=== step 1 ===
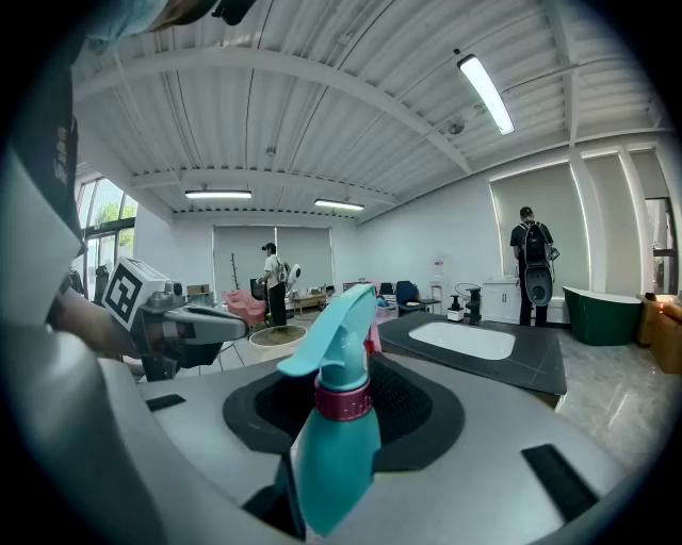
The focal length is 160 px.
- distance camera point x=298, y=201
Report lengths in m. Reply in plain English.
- 3.90 metres or so.
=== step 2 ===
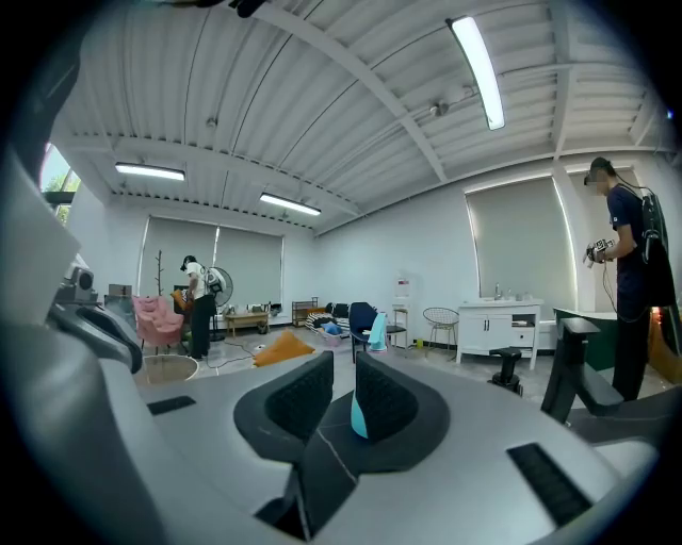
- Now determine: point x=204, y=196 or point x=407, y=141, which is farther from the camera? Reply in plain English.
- Farther: point x=204, y=196
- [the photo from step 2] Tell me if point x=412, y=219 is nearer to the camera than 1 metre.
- Nope
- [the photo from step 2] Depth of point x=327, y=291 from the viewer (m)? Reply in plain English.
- It's roughly 4.49 metres from the lens.
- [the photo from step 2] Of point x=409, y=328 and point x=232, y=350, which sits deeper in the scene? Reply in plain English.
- Point x=409, y=328, by depth.
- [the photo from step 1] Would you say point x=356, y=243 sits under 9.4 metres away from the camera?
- Yep
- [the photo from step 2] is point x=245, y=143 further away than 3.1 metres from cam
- Nope
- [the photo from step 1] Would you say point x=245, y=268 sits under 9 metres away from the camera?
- Yep
